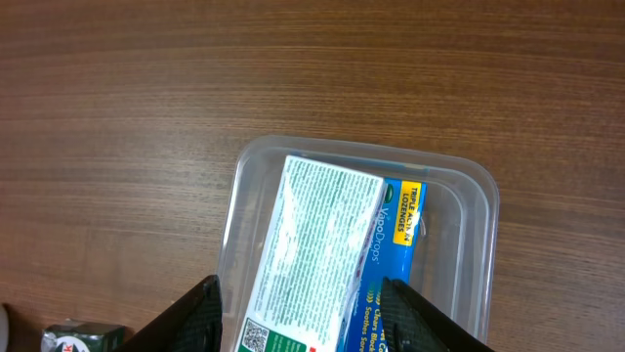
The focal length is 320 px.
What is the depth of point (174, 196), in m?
0.29
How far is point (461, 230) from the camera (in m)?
0.24
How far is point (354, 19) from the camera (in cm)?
27.9
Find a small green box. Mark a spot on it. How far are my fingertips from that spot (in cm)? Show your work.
Where the fingertips would meet: pixel (308, 291), depth ≈ 9.5 cm
Small green box: pixel (72, 336), depth ≈ 26.4 cm
Ahead = object depth - fingertip depth = 26.4 - 9.5 = 16.9 cm
Right of the fingertips ≈ -19.9 cm
Down from the fingertips ≈ 10.1 cm
Straight-line distance = √(ahead² + right² + down²) = √(16.9² + (-19.9)² + 10.1²) = 28.0 cm
